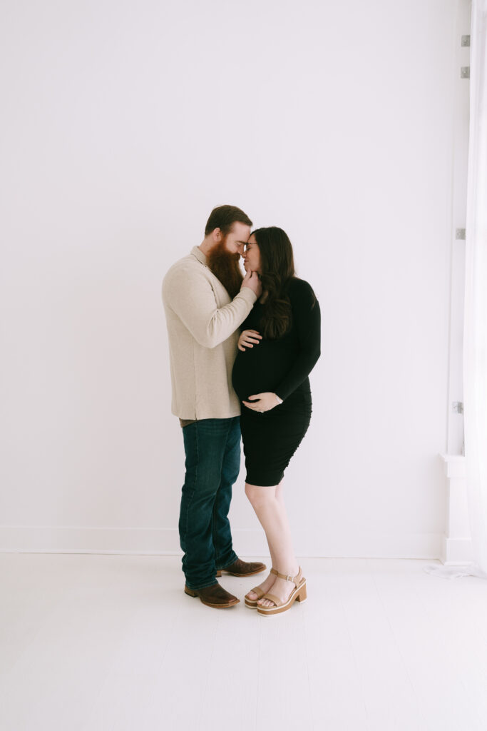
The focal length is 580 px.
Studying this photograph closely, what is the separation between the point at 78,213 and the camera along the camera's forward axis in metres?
2.84

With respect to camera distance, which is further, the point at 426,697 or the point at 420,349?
the point at 420,349

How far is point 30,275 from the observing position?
114 inches

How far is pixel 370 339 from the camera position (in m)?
2.80

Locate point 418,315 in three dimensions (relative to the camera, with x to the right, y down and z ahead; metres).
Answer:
(0.84, -0.24, 2.78)

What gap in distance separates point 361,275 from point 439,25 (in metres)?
1.18

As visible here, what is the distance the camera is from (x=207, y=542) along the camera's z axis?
8.03 ft

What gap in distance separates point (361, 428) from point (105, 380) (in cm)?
130

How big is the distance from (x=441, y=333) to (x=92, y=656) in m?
2.04

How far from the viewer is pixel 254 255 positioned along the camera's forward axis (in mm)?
2305

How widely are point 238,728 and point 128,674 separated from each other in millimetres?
444

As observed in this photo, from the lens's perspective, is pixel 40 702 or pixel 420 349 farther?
pixel 420 349

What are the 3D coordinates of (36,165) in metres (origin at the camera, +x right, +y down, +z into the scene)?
(-1.02, -0.98, 2.83)

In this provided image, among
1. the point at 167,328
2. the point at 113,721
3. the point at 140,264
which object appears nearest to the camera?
the point at 113,721

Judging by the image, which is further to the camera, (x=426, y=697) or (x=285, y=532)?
(x=285, y=532)

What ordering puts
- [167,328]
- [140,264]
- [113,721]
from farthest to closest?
[140,264], [167,328], [113,721]

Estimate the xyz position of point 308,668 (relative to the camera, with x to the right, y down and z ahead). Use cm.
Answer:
(22, 104, 198)

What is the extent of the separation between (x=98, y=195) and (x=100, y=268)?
1.16 feet

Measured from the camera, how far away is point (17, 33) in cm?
277

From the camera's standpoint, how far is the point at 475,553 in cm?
265

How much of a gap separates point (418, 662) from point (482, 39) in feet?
8.27

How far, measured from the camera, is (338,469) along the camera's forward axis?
2.87 meters

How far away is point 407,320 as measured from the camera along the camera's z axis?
279cm
